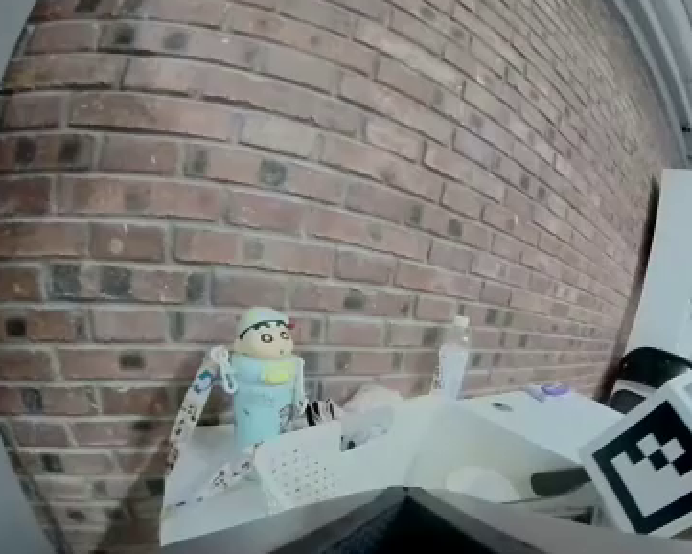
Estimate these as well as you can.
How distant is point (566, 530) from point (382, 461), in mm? Around 278 mm, point to point.
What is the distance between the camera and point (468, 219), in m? I'd say 0.592 m.
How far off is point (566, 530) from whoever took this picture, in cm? Looks like 4.3 cm.
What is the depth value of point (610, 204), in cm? I'd estimate 85.3 cm.
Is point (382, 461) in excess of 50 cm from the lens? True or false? false
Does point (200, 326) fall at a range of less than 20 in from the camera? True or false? true
